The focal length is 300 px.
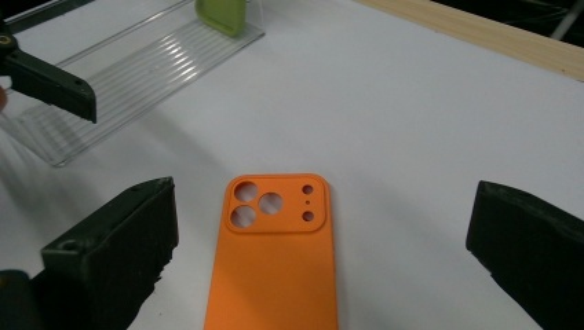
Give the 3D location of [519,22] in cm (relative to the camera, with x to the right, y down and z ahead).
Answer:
(108.5, -67.8, 141.4)

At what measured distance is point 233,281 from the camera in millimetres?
179

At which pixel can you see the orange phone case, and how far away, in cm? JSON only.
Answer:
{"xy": [276, 250], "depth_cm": 18.7}

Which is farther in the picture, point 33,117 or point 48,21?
point 48,21

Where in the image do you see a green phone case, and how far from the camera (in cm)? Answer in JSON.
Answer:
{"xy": [222, 15], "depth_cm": 33.9}

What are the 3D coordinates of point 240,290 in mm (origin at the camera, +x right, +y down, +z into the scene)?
(-30, 74, 175)

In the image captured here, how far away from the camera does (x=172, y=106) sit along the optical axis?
285 mm

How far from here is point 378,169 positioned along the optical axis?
0.230 meters

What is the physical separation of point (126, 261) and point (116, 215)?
10 mm

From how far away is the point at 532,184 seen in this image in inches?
8.39

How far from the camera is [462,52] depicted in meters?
0.302

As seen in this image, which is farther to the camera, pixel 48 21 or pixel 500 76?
pixel 48 21

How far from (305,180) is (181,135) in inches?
4.92

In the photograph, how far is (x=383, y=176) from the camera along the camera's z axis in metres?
0.226

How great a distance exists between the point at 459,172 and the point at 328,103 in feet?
0.399

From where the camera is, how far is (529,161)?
0.224 m

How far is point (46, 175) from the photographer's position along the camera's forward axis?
24.9 cm

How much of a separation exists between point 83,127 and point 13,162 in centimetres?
6.2

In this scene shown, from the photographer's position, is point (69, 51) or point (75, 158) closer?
point (75, 158)

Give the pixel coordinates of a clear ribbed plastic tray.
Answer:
(130, 76)
